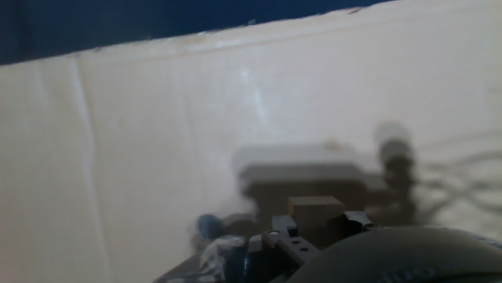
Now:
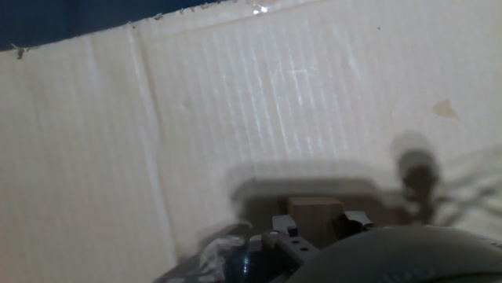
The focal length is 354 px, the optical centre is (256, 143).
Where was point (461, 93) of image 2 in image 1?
[347, 131]
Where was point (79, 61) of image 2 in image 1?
[29, 82]
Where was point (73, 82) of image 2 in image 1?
[23, 100]
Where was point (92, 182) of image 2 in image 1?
[35, 185]
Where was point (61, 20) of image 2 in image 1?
[16, 46]
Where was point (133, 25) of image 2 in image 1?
[77, 55]
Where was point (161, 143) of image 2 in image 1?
[95, 156]
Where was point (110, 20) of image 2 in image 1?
[57, 49]
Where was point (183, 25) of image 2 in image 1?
[119, 58]
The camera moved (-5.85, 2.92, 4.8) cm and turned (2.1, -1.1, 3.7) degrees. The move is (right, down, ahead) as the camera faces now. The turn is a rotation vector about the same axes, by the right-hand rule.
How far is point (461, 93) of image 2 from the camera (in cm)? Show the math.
In image 1: (347, 131)
Lens distortion: small
With the camera's turn undone = (347, 131) rotated by (-2.1, 1.1, -3.7) degrees = (354, 138)
Disparity in x = 354 − 461 = -107 px
Pixels from centre = 354 − 256 = 98 px
Depth = (focal length × move right − pixels from centre × move ahead) ÷ disparity = (354 × (-5.85) − 98 × 4.8) ÷ (-107) = (-2070.9 − 470.4) ÷ (-107) = -2541.3 ÷ (-107) = 23.8 cm
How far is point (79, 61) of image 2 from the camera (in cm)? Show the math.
In image 1: (29, 82)
Lens distortion: small
With the camera's turn undone = (29, 82) rotated by (-2.1, 1.1, -3.7) degrees = (37, 110)
Disparity in y = 110 − 61 = 49 px
Pixels from centre = 110 − 143 = -33 px
Depth = (focal length × move down − pixels from centre × move ahead) ÷ disparity = (354 × 2.92 − (-33) × 4.8) ÷ 49 = (1033.68 − (-158.4)) ÷ 49 = 1192.08 ÷ 49 = 24.3 cm
